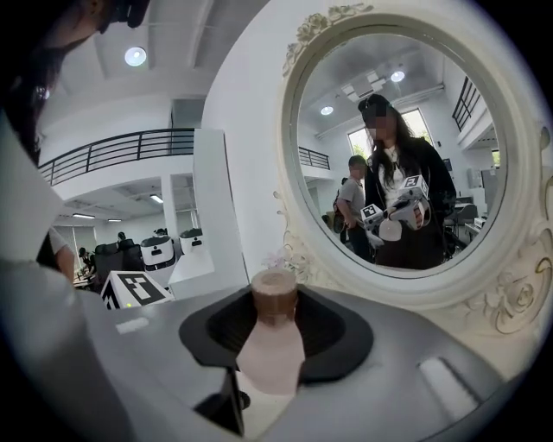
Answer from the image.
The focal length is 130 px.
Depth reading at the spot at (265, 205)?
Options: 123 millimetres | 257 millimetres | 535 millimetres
535 millimetres

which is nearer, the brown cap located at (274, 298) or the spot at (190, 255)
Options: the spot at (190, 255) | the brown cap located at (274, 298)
the brown cap located at (274, 298)

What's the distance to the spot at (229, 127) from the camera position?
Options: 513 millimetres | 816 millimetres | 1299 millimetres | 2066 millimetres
816 millimetres

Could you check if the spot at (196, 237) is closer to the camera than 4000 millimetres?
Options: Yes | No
Yes

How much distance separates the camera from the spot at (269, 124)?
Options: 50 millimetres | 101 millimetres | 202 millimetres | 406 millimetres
406 millimetres

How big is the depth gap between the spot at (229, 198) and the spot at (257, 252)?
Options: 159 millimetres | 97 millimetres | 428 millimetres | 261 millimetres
261 millimetres

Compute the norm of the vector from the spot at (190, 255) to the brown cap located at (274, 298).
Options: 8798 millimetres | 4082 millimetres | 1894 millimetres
1894 millimetres

